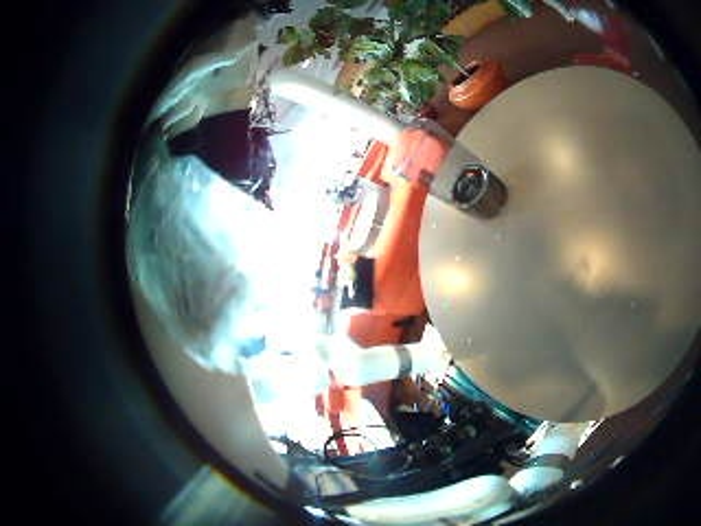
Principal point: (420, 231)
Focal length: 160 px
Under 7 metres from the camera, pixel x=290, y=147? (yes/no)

yes

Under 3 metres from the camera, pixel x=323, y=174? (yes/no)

no

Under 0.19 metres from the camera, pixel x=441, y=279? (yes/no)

no

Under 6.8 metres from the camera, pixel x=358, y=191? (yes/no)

yes

